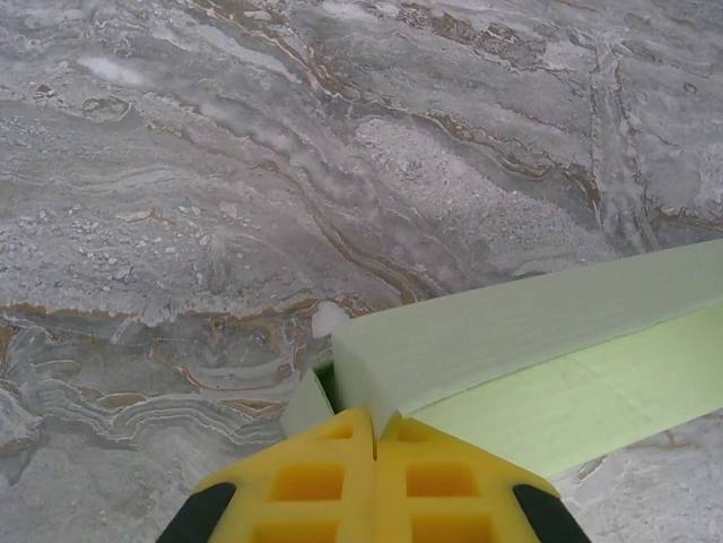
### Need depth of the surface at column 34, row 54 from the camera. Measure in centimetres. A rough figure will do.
23 centimetres or so.

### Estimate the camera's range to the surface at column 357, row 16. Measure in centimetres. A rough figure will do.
Depth: 30 centimetres.

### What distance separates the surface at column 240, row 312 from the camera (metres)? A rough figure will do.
About 0.20 metres.

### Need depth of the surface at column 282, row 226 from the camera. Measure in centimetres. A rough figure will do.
Close to 23 centimetres.

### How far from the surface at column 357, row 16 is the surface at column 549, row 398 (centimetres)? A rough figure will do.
Roughly 29 centimetres in a straight line.

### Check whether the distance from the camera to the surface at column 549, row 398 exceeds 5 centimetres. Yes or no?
yes

